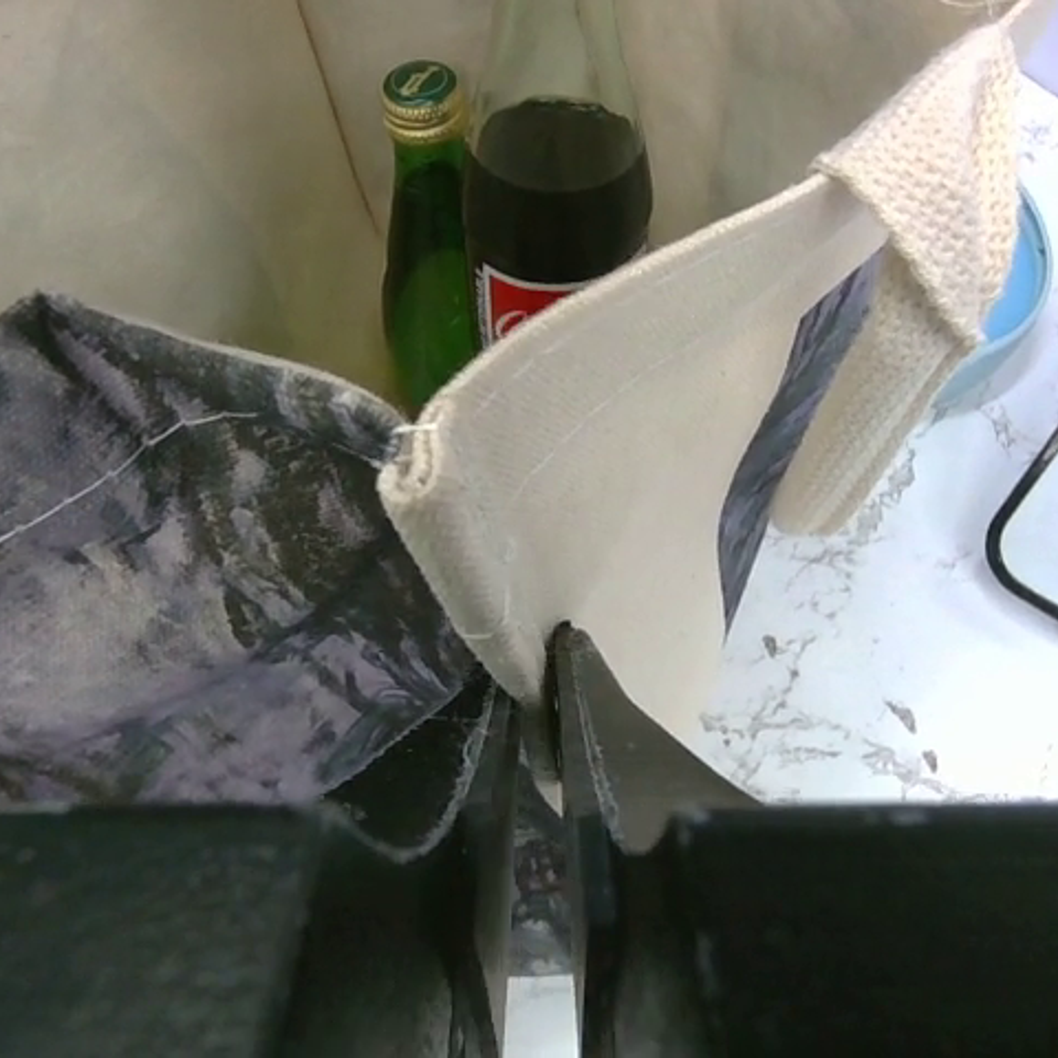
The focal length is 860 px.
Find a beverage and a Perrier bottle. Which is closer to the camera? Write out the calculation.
Beverage: pixel (556, 175), depth ≈ 24.5 cm
Perrier bottle: pixel (428, 318), depth ≈ 34.9 cm
Compare the depths: 24.5 < 34.9
Closer: beverage
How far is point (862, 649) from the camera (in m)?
0.381
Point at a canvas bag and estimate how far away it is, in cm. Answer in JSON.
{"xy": [168, 164], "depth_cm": 28.8}
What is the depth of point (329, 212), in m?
0.363
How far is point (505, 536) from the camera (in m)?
0.107
